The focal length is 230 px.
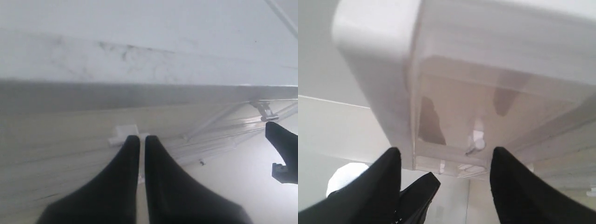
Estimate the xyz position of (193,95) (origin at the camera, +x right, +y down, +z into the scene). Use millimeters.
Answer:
(22, -3, 112)

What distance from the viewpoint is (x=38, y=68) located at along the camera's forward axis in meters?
0.07

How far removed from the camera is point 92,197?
0.200 feet

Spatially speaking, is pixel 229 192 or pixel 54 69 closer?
pixel 54 69

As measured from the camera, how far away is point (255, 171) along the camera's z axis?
1.534ft

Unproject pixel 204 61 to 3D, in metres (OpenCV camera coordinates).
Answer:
(0.029, -0.021, 0.117)

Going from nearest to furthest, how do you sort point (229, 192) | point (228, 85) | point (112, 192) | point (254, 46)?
1. point (112, 192)
2. point (228, 85)
3. point (254, 46)
4. point (229, 192)

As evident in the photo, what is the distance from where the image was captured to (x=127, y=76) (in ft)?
0.27

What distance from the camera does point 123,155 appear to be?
9.2 cm

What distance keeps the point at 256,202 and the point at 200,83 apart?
404 mm

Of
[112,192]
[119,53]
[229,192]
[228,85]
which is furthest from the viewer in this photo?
[229,192]

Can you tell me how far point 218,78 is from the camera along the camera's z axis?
116 mm

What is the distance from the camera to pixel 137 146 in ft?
0.34

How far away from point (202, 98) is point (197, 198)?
0.219ft

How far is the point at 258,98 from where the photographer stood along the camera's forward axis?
0.518 feet

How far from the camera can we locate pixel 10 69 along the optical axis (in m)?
0.06

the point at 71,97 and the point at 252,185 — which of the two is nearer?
the point at 71,97

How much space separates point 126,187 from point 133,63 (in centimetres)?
4.4

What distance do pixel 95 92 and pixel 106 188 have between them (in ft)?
0.10

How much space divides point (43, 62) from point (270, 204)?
0.49m

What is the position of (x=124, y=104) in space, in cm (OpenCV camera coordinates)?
(-1.0, 0.1, 9.3)

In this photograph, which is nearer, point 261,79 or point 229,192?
point 261,79

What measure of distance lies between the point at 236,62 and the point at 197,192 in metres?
0.09
